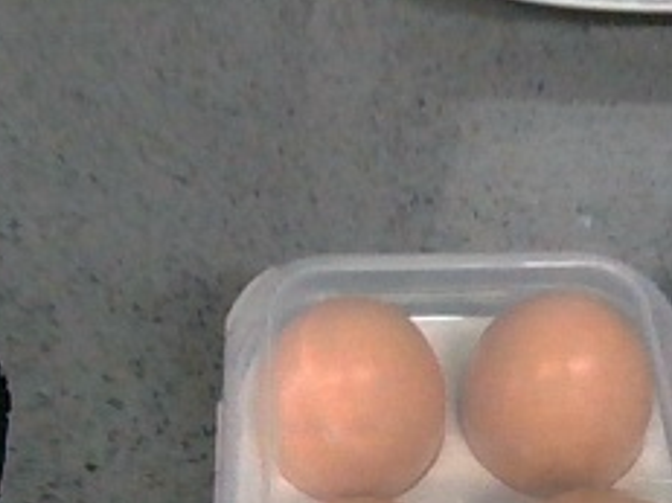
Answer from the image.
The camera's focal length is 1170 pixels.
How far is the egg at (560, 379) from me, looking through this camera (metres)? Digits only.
0.239
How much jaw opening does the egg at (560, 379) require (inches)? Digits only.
1.5
